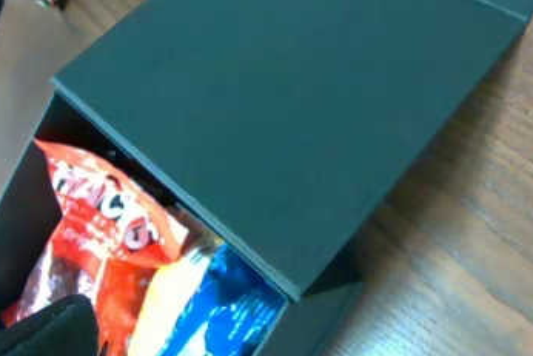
Looking at the image, does the lid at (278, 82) sit to the right of the end effector? True or false?
false
tcp to the lid along the approach axis, how far
A rough figure will do.
186 millimetres
